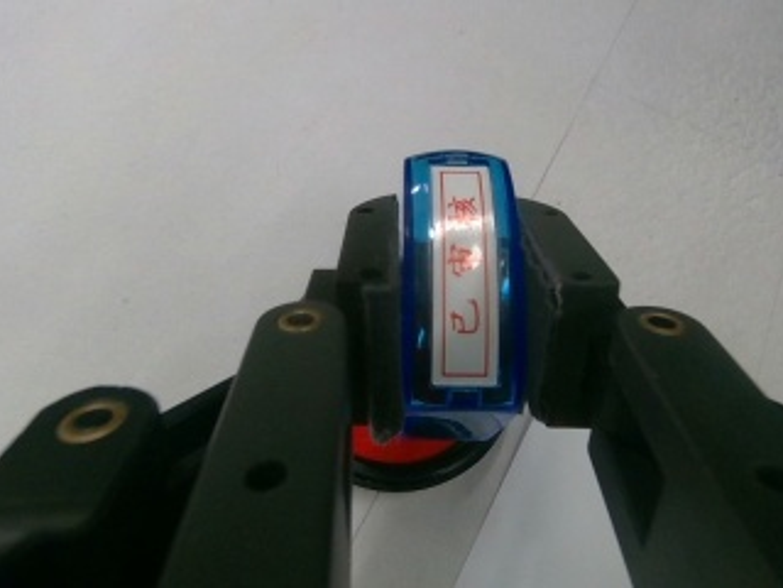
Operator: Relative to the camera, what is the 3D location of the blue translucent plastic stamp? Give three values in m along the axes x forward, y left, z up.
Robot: (0.099, -0.008, 0.008)
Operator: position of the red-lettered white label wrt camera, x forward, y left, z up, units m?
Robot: (0.098, -0.009, -0.013)
